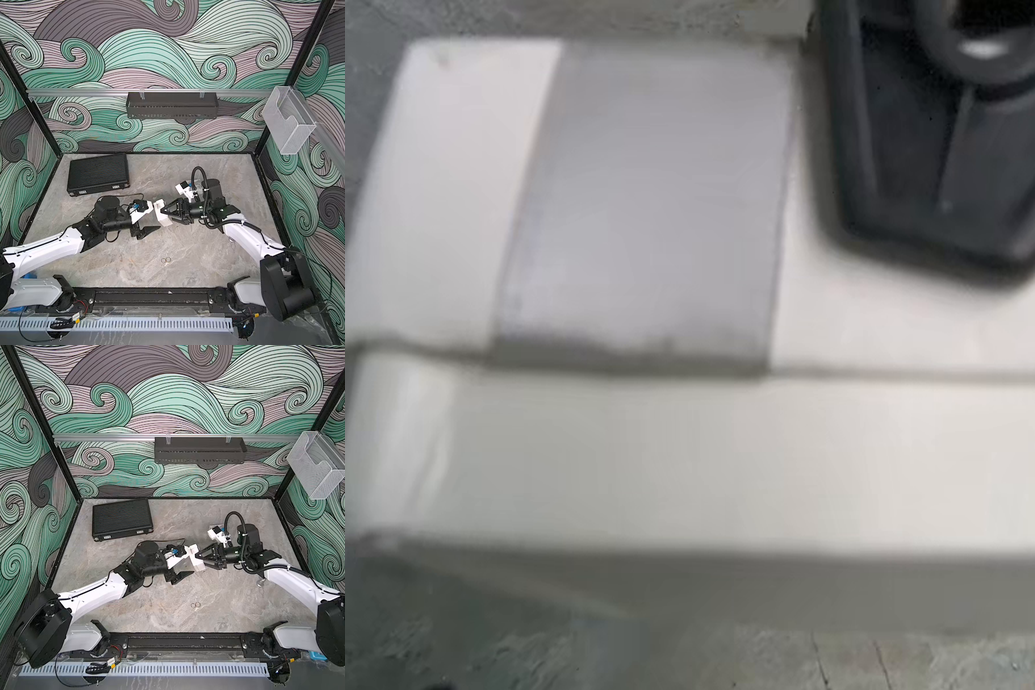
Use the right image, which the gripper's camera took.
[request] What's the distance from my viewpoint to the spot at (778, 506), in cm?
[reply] 6.2 centimetres
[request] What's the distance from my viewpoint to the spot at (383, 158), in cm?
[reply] 7.5 centimetres
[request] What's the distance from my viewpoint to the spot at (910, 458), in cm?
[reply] 6.1 centimetres
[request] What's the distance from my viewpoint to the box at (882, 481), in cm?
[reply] 6.1 centimetres
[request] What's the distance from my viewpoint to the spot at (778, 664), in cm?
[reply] 29.3 centimetres
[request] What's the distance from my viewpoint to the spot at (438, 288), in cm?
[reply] 7.0 centimetres
